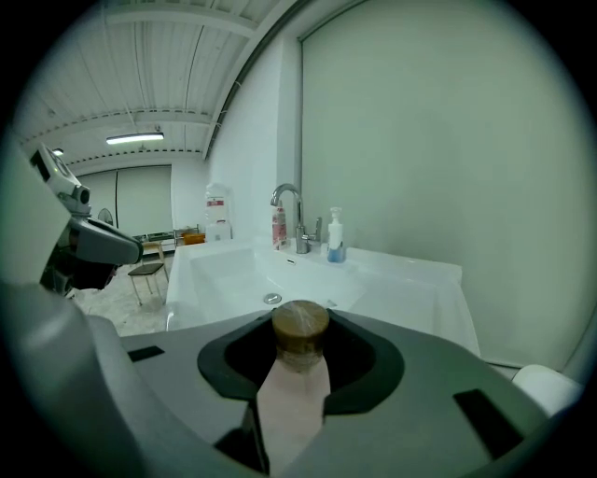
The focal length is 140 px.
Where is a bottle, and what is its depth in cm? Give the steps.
Pixel: (337, 254)
Edges: (336, 207), (336, 261)
Apparent span = 261 - 207 = 54 px
Actual span ≈ 16.1 cm
Distance = focal length * actual span / apparent span = 140 * 16.1 / 54 = 41.7 cm
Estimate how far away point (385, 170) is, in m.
0.454
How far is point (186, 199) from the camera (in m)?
3.330
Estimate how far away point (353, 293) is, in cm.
32.9
